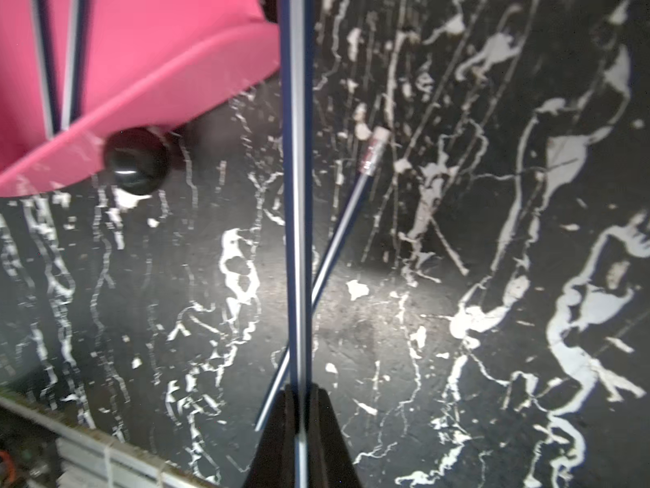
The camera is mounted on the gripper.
Query: Please report the distance between the lens and the spot at (x=363, y=335). Answer in millimeters. No need to be exact. Use a full sentence.
Result: Along the camera's viewing axis, the spot at (x=363, y=335) is 153 millimeters out.
Query: Please report the distance between the lens and the spot at (x=42, y=275). Answer in millimeters. No need to be exact. Use a full sentence.
Result: Along the camera's viewing axis, the spot at (x=42, y=275) is 198 millimeters out.
Query: Please report the distance between the lens and the spot at (x=283, y=250). Answer in millimeters. No need to be exact. Use a full sentence.
Result: Along the camera's viewing axis, the spot at (x=283, y=250) is 151 millimeters out.
